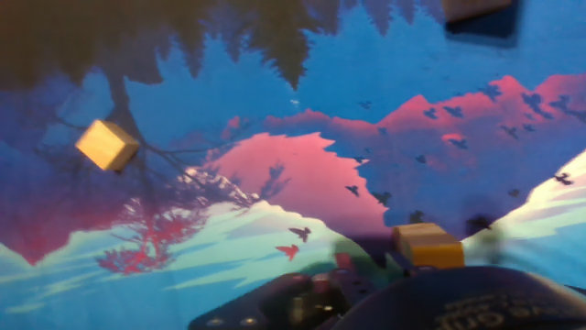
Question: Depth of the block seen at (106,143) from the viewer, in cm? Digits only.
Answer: 34.8

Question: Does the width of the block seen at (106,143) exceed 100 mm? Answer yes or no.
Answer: No

